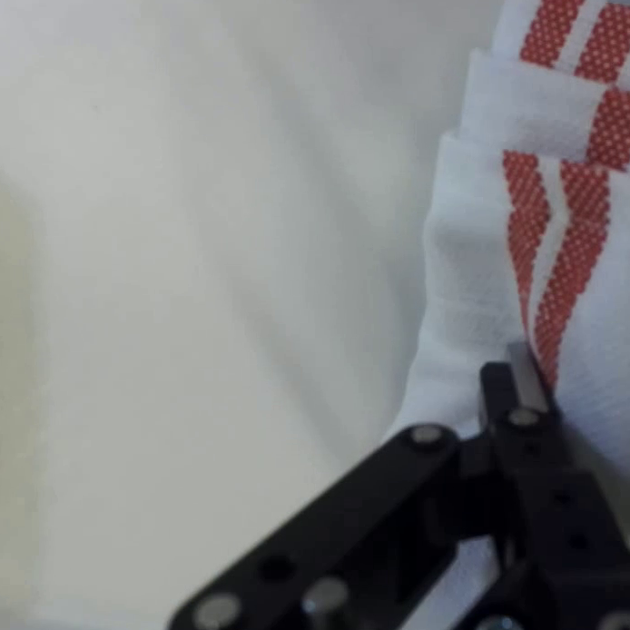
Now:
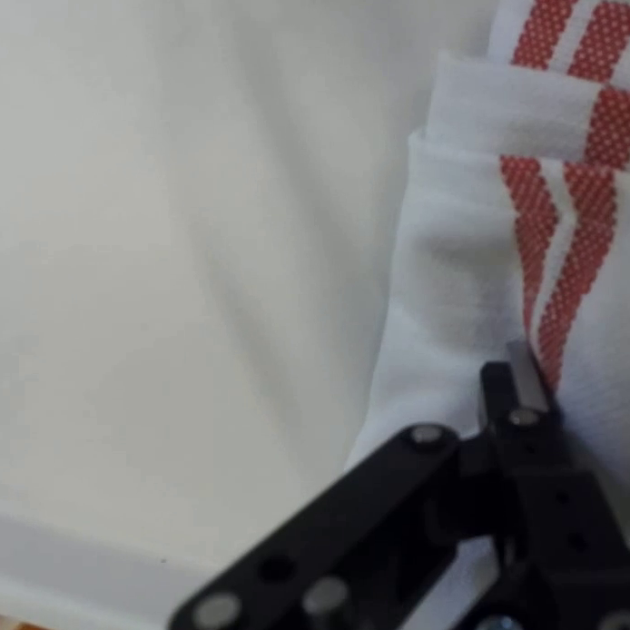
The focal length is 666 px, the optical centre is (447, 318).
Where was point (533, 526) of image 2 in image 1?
on the gripper
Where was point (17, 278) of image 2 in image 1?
[307, 448]
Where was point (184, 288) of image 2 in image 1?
hidden
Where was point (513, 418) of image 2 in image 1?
on the gripper
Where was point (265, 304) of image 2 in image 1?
hidden
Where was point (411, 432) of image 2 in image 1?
on the gripper
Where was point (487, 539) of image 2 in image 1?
on the gripper
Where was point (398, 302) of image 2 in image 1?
out of view
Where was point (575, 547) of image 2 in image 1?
on the gripper
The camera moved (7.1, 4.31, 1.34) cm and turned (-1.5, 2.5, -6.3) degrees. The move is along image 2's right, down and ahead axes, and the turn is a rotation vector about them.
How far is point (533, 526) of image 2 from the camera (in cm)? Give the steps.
Match in image 1: it moves with the camera, so can't triangulate
Depth by eye ~ 9.2 cm
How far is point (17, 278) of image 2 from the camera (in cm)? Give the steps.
Match in image 1: (307, 448)
Lens distortion: small
With the camera's turn undone = (307, 448) rotated by (1.5, -2.5, 6.3) degrees = (264, 413)
Shift in x = 264 - 17 = 247 px
Pixels from centre = 264 - 447 = -183 px
Depth = (focal length * move right - pixels from centre * move ahead) / shift = (666 * 7.1 - (-183) * 1.34) / 247 = (4728.6 - (-245.22)) / 247 = 4973.82 / 247 = 20.1 cm
